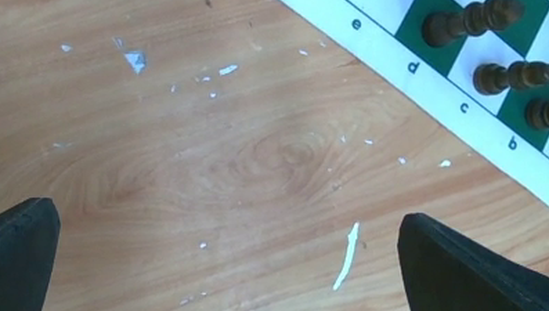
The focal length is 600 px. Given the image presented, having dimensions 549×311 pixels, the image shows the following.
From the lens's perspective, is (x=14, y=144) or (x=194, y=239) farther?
(x=194, y=239)

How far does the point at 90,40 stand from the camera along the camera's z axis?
243 mm

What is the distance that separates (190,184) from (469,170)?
0.150 meters

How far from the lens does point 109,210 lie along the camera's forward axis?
24.8cm

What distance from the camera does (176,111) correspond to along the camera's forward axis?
0.847 feet

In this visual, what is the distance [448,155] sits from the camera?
12.40 inches

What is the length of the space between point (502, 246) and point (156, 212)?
190mm

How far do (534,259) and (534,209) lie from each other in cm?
2.8

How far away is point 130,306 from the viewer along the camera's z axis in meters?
0.253

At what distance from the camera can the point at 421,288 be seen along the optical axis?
134mm

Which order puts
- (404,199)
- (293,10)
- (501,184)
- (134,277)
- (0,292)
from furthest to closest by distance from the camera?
1. (501,184)
2. (404,199)
3. (293,10)
4. (134,277)
5. (0,292)

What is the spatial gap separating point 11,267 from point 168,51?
0.155m

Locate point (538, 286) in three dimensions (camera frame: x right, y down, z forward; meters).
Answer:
(0.042, 0.021, 0.098)

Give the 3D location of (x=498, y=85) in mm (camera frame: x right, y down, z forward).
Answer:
(111, -35, 308)

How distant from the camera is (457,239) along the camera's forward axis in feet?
0.399

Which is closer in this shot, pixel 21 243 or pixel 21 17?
pixel 21 243

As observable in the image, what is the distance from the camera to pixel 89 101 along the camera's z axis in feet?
0.799

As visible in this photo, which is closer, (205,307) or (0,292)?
(0,292)

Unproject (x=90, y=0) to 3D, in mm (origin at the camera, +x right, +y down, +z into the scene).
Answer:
(-77, -64, 242)

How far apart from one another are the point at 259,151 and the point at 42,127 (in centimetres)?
9.6

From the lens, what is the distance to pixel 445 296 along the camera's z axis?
4.69 inches

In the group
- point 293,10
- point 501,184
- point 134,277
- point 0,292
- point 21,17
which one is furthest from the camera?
point 501,184

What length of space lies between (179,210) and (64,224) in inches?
1.93
